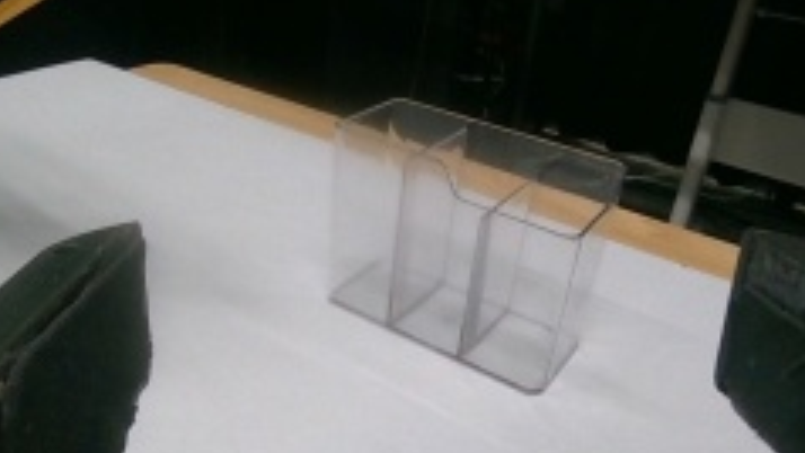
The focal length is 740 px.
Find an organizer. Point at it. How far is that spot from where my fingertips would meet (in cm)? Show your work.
Where the fingertips would meet: at (418, 275), depth ≈ 11.2 cm
Organizer: at (502, 180), depth ≈ 36.8 cm
Ahead = object depth − fingertip depth = 36.8 − 11.2 = 25.6 cm
Right of the fingertips ≈ 6.2 cm
Down from the fingertips ≈ -3.2 cm
Straight-line distance = √(ahead² + right² + down²) = √(25.6² + 6.2² + (-3.2)²) = 26.5 cm
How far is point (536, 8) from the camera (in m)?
1.60
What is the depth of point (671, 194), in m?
2.05
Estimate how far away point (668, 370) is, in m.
0.37
